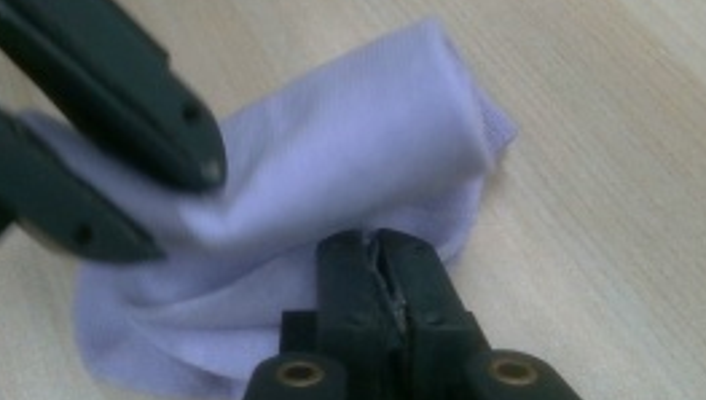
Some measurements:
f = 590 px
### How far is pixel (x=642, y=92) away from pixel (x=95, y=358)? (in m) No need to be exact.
The estimated distance from pixel (x=95, y=358) to pixel (x=642, y=92) is 0.13 m.

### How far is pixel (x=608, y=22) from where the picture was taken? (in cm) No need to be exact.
Pixel (x=608, y=22) has a depth from the camera of 15 cm.

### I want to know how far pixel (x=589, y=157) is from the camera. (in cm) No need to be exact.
From the viewpoint of this photo, pixel (x=589, y=157) is 13 cm away.

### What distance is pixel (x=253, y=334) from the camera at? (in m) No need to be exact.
The camera sees pixel (x=253, y=334) at a depth of 0.10 m.

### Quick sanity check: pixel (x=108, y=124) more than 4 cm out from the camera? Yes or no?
yes

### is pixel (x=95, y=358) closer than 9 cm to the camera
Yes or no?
no

